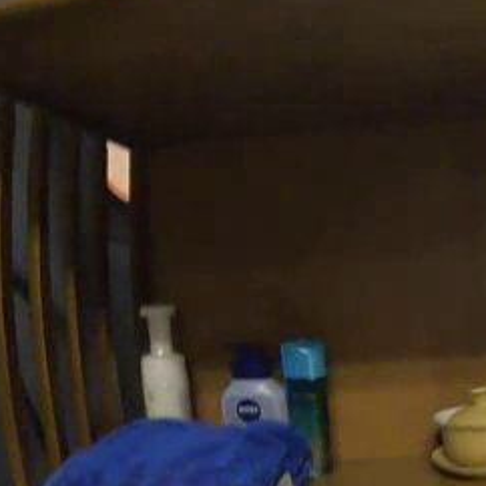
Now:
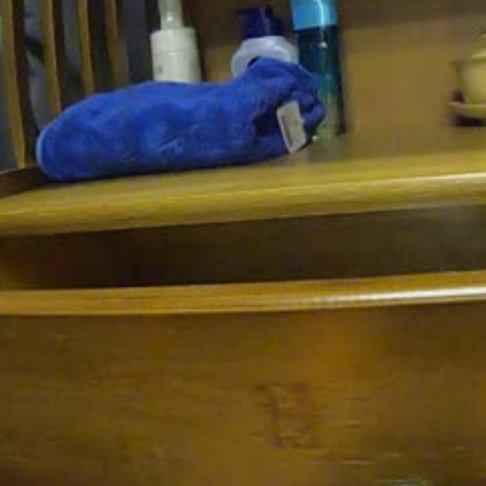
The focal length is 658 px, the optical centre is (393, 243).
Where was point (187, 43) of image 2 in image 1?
[177, 372]
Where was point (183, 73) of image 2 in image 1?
[175, 405]
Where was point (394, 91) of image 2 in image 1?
[378, 421]
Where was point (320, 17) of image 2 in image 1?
[308, 367]
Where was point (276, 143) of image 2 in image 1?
out of view
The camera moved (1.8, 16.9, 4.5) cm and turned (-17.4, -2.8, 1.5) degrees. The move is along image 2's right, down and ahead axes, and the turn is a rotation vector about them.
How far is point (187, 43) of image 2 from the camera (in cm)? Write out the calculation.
Match in image 1: (177, 372)
Lens distortion: too large to triangulate
Estimated depth: about 56.7 cm
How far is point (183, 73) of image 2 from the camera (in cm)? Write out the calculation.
Match in image 1: (175, 405)
Lens distortion: too large to triangulate
Estimated depth: about 56.7 cm
